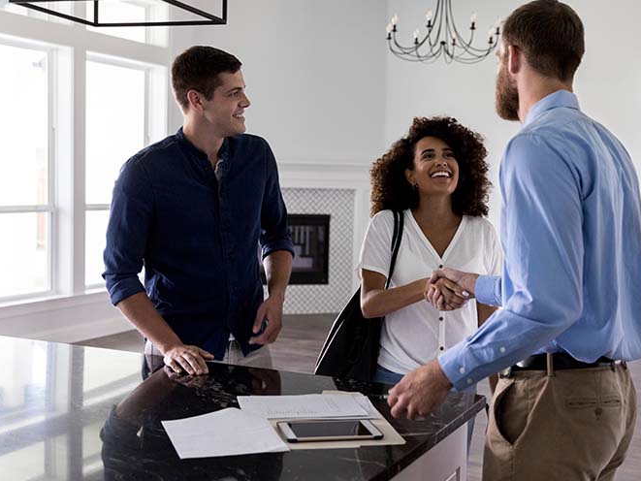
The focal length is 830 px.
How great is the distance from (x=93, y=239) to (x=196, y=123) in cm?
479

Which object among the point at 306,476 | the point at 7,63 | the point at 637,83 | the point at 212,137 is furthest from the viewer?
the point at 637,83

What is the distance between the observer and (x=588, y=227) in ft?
4.95

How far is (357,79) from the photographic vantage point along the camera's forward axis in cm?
825

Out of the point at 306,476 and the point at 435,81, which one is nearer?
the point at 306,476

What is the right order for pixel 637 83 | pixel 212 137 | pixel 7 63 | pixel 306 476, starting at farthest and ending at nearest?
pixel 637 83, pixel 7 63, pixel 212 137, pixel 306 476

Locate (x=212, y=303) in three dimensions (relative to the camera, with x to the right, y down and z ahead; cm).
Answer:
(-31, 18, 242)

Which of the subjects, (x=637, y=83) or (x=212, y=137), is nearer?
(x=212, y=137)

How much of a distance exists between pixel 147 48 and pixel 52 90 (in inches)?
37.8

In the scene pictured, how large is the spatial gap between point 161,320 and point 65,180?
15.3 ft

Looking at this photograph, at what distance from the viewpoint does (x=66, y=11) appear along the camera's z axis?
630 cm

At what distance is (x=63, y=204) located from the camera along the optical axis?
6548 millimetres

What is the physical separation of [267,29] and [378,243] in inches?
226

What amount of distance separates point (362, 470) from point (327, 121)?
22.9ft

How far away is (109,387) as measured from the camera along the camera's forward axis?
5.99 ft

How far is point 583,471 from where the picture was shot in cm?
162

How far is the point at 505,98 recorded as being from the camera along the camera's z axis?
68.0 inches

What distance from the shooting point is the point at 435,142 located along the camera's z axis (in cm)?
265

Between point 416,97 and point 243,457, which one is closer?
point 243,457

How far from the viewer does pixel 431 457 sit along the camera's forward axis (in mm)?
1558

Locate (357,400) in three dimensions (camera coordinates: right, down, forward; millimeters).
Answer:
(77, 332, 1730)

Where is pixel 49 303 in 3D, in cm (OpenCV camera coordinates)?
(-205, 47, 633)

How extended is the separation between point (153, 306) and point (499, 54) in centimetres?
115
